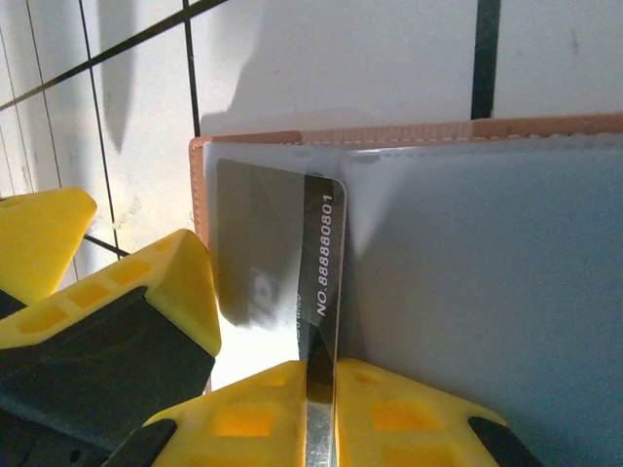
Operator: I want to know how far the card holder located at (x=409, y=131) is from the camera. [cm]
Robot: 7.9 cm
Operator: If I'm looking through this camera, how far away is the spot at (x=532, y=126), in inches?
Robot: 2.5 in
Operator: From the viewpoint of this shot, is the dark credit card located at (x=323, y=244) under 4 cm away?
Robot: no
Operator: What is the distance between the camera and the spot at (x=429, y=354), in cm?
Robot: 8.0 cm
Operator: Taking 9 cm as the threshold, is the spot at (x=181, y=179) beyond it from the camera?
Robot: yes
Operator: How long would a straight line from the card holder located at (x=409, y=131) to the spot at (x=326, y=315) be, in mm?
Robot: 46 mm
